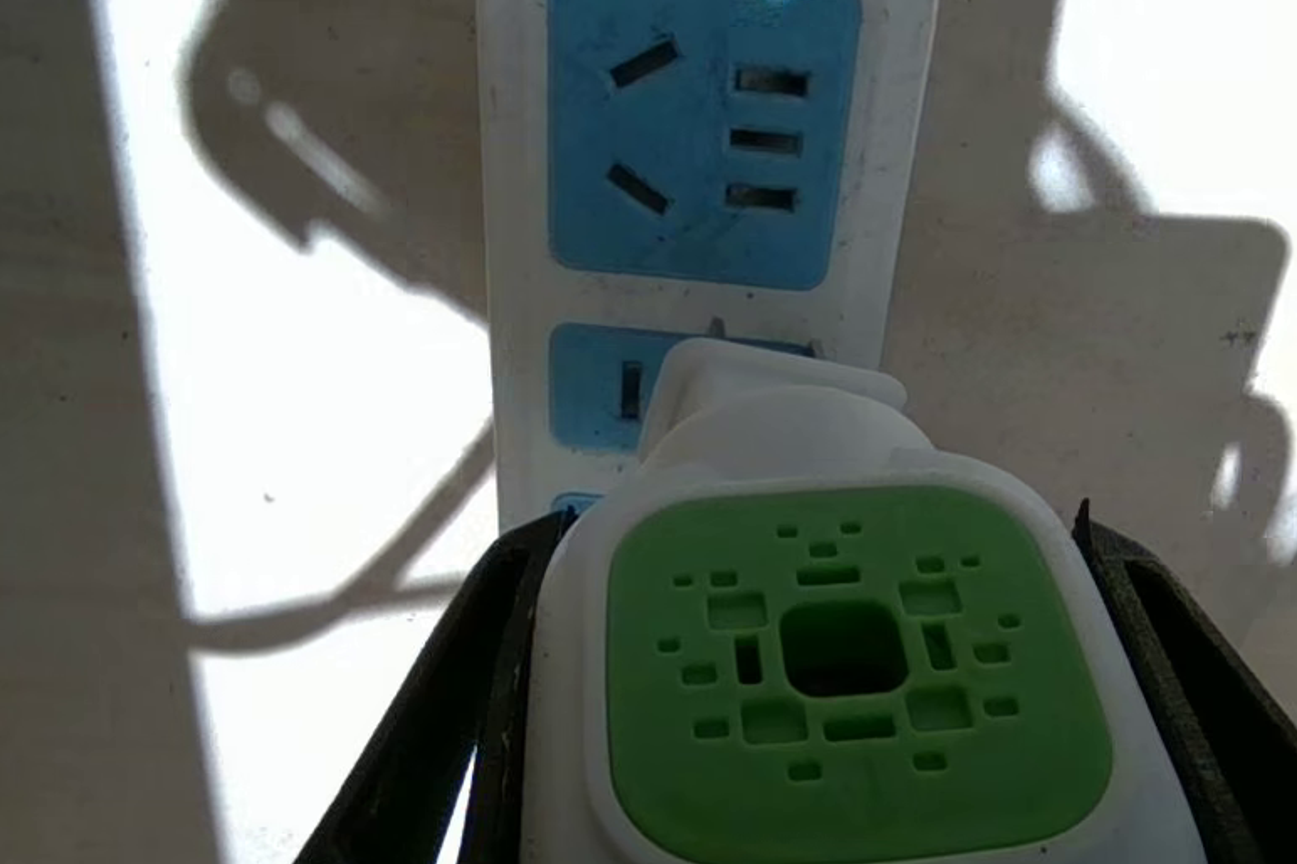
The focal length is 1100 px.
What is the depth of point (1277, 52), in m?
0.157
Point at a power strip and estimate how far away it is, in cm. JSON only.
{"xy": [703, 96], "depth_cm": 13.4}
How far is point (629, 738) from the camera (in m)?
0.078
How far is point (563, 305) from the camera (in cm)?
15.0
